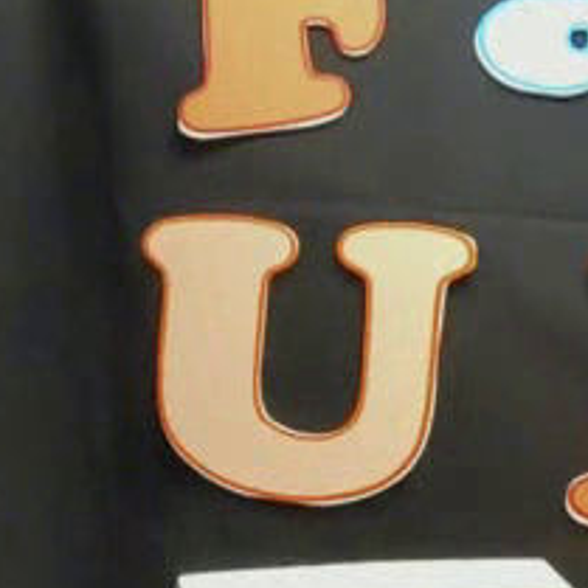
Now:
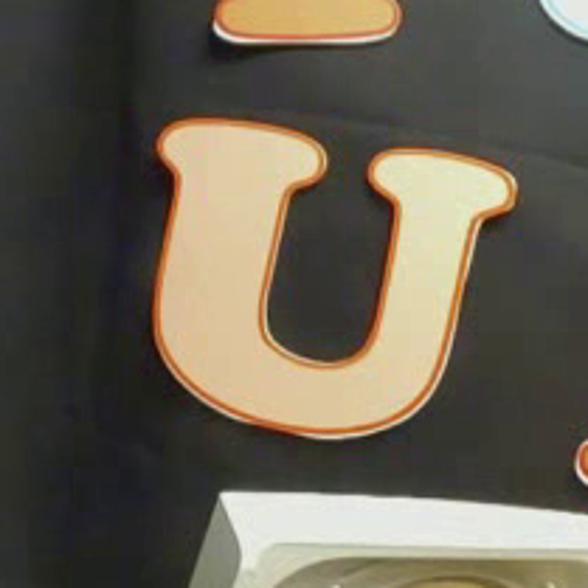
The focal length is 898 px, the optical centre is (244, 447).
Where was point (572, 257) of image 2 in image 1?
[539, 306]
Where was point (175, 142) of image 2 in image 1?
[158, 240]
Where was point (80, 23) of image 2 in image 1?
[56, 133]
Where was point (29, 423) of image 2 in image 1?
[58, 511]
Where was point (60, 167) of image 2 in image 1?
[57, 274]
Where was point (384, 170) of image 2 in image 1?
[351, 246]
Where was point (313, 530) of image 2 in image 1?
out of view
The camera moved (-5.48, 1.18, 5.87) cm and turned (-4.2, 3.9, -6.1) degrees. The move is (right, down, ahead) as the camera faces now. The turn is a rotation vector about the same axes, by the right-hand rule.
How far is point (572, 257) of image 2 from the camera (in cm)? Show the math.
Match in image 1: (539, 306)
Lens distortion: too large to triangulate
Estimated depth ≈ 76.3 cm
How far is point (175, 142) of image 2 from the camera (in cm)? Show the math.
Match in image 1: (158, 240)
Lens distortion: too large to triangulate
Estimated depth ≈ 82.5 cm
